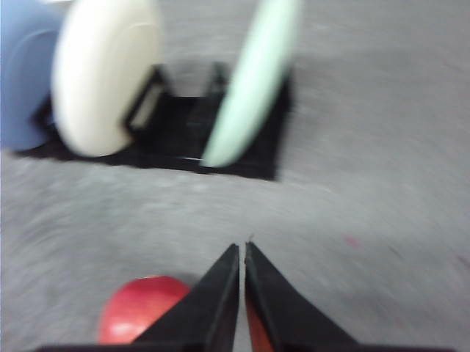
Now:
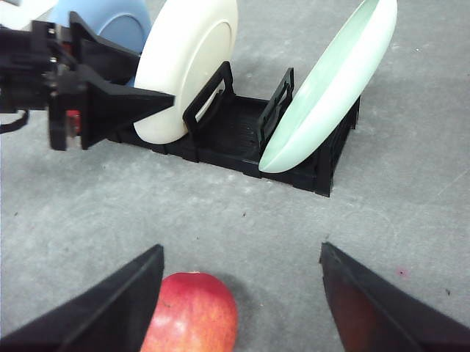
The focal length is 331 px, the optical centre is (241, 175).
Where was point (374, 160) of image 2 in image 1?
[313, 139]
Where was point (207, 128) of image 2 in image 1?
[151, 133]
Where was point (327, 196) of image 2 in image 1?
[274, 180]
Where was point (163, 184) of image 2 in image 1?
[115, 196]
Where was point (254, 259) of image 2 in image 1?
[213, 253]
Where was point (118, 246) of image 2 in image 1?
[77, 266]
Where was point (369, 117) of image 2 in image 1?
[302, 99]
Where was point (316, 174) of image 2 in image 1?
[260, 161]
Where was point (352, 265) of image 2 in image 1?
on the gripper
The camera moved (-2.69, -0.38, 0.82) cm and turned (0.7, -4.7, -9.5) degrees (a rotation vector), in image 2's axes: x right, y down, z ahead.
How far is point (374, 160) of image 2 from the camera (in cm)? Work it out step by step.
In image 1: (313, 139)
Lens distortion: small
With the camera's turn undone = (313, 139) rotated by (-0.7, 4.7, 9.5) degrees = (347, 157)
Disparity in x = 347 - 374 = -27 px
Pixels from centre = 347 - 241 = 106 px
Depth = (focal length * move right - pixels from centre * move ahead) / disparity = (331 * (-2.69) - 106 * 0.82) / (-27) = (-890.39 - 86.92) / (-27) = -977.31 / (-27) = 36.2 cm
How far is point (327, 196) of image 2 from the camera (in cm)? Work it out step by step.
In image 1: (274, 180)
Lens distortion: small
With the camera's turn undone = (274, 180) rotated by (-0.7, 4.7, 9.5) degrees = (300, 192)
Disparity in x = 300 - 327 = -27 px
Pixels from centre = 300 - 241 = 59 px
Depth = (focal length * move right - pixels from centre * move ahead) / disparity = (331 * (-2.69) - 59 * 0.82) / (-27) = (-890.39 - 48.38) / (-27) = -938.77 / (-27) = 34.8 cm
